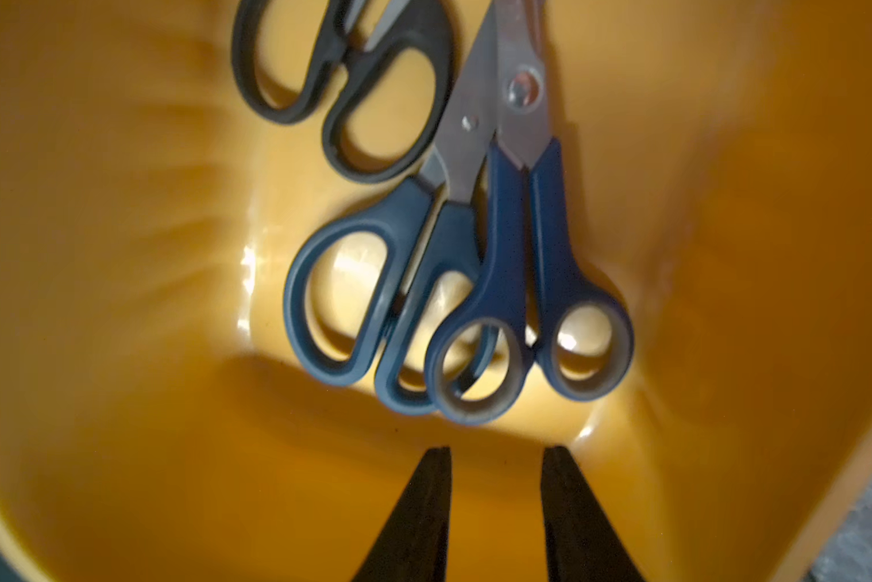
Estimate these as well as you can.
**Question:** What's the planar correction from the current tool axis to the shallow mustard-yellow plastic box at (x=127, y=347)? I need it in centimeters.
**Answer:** Left 9.4cm / up 2.4cm.

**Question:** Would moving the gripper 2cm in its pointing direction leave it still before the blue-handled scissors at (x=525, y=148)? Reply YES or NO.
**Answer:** YES.

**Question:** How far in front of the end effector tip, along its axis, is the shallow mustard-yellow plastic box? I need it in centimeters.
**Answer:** About 1.5cm.

